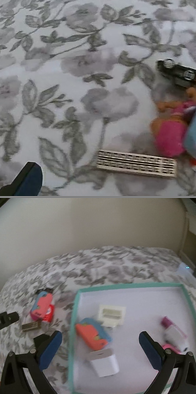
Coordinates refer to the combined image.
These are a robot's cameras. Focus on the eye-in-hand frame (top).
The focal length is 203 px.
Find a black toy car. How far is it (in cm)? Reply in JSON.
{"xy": [186, 73], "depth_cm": 22.2}
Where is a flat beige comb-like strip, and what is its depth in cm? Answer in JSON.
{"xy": [136, 164], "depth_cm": 19.5}
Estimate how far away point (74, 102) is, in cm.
24.8
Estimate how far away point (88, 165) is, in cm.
21.2
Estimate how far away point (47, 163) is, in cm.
21.6
